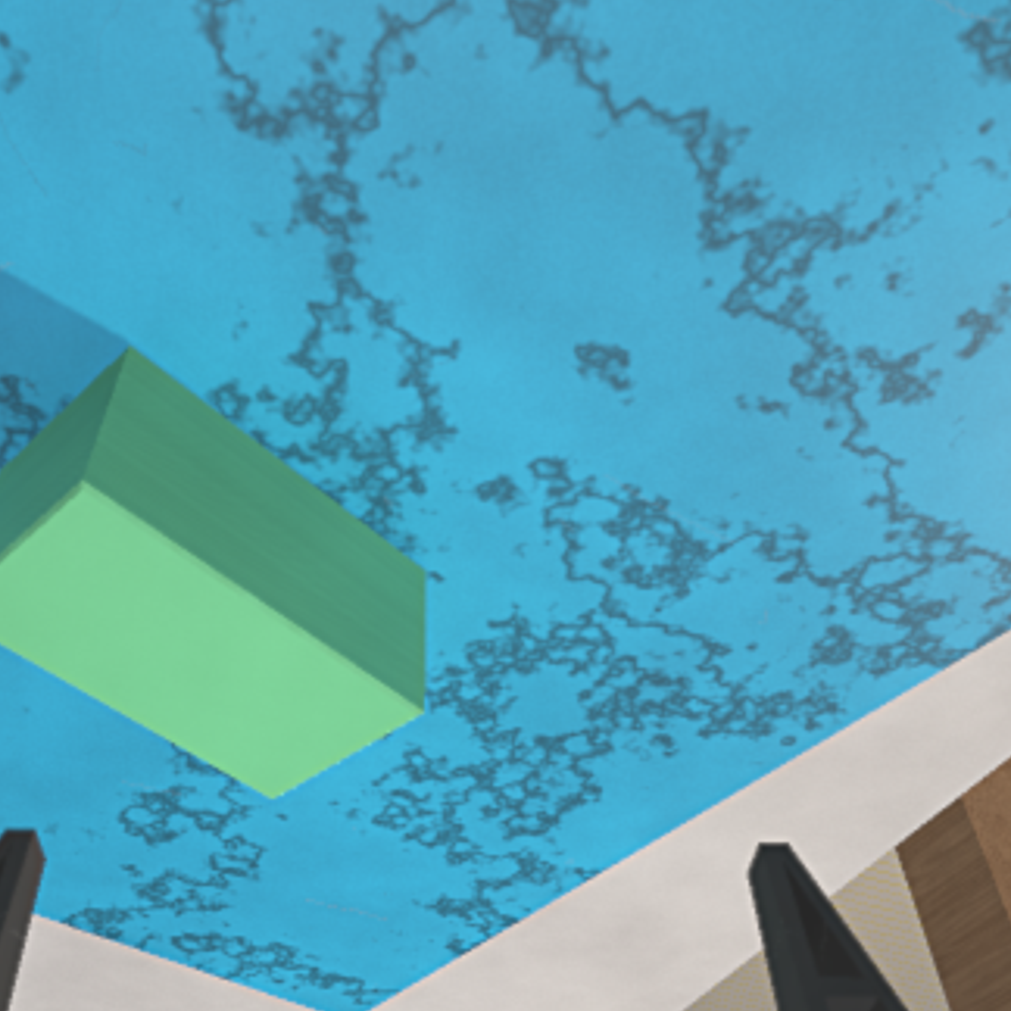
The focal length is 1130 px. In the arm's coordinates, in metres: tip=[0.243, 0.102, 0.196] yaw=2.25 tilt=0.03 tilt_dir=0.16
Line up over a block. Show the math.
Block: pixel (195, 585)
Going straight down, the gripper lands at: (408, 379)
Error right in the picture ≈ -0.035 m
Error up in the picture ≈ -0.015 m
Picture right, in the arm's axes = (cos(yaw), sin(yaw)) = (cos(2.25), sin(2.25)) = (-0.628, 0.778)
Picture up, in the arm's axes = (-sin(yaw), cos(yaw)) = (-0.778, -0.628)
Move = error right * picture right + error up * picture up = -0.035 * (-0.628, 0.778) + (-0.015) * (-0.778, -0.628) = (0.034, -0.018) m
Goal = tip + move = (0.243, 0.102) + (0.034, -0.018) = (0.277, 0.084) m
Distance to move = sqrt(0.034^2 + (-0.018)^2) = 0.038 m
Already lined up (within 0.02 m)? 0.038 >= 0.02, so no
